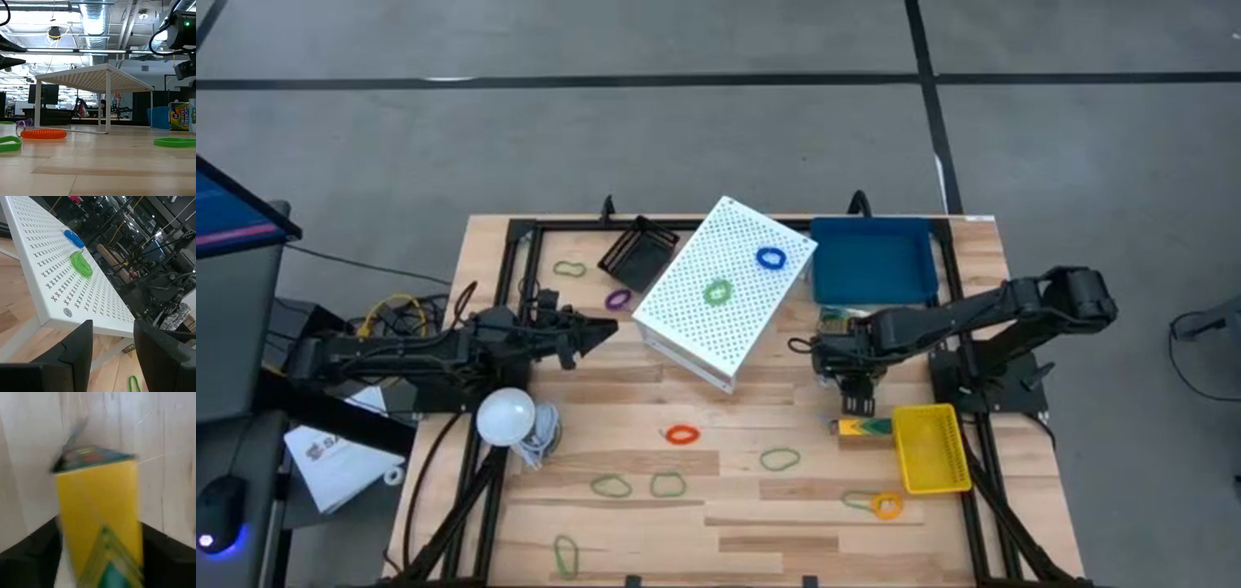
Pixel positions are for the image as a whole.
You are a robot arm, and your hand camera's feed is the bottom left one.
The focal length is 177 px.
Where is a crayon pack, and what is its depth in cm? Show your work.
Pixel: (100, 508)
Edge pixels: (59, 514), (138, 508)
Size in pixels = √((138 - 59)² + (514 - 508)²) = 79 px
Real size ≈ 3.1 cm
Depth = focal length · real size / size in pixels = 177 · 3.1 / 79 = 6.9 cm
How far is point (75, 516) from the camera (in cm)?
6.9
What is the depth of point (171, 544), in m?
0.067
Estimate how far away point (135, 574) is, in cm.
7.1
